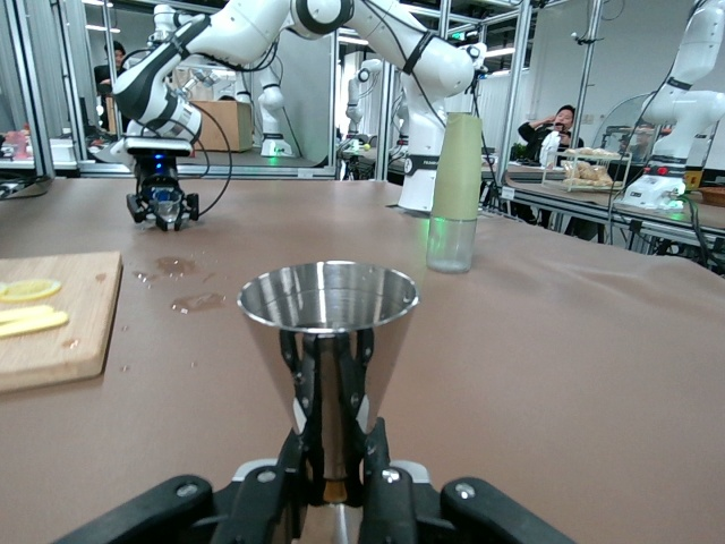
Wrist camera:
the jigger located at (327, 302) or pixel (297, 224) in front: the jigger located at (327, 302)
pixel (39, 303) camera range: 44.5 centimeters
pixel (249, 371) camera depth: 37.9 centimeters
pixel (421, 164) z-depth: 111.6 centimeters
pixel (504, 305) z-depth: 56.0 centimeters
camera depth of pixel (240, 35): 86.6 centimeters
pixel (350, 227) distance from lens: 95.5 centimeters
